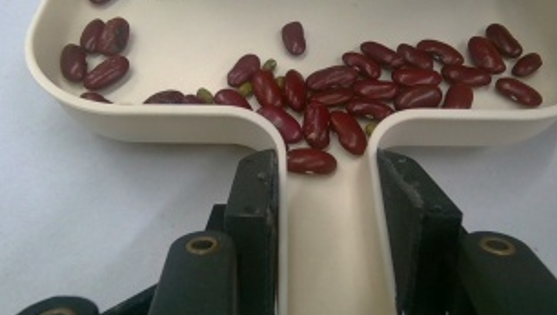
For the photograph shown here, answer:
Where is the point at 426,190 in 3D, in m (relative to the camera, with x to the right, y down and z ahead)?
(0.029, 0.006, 0.076)

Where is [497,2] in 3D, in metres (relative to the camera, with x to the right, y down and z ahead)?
(0.080, -0.056, 0.145)

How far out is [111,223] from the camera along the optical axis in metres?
0.120

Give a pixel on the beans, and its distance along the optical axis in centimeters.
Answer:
(370, 88), 11.9 centimeters

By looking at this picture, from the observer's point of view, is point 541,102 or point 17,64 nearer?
point 541,102

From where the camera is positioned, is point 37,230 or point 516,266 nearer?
point 516,266

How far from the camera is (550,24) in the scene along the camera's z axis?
12.4 centimetres

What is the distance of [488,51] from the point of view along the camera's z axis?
0.127 m

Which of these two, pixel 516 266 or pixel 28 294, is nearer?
pixel 516 266

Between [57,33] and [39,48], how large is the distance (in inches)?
0.66

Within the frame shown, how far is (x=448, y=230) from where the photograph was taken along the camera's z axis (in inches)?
2.71

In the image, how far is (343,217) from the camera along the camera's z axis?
0.328ft

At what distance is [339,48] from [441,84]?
0.117 ft

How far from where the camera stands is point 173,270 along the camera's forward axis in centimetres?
6.2

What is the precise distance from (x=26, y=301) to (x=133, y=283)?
3.0cm

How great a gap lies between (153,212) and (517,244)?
0.319 ft

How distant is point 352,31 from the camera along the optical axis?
0.140 m

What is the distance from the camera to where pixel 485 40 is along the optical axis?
13.1cm
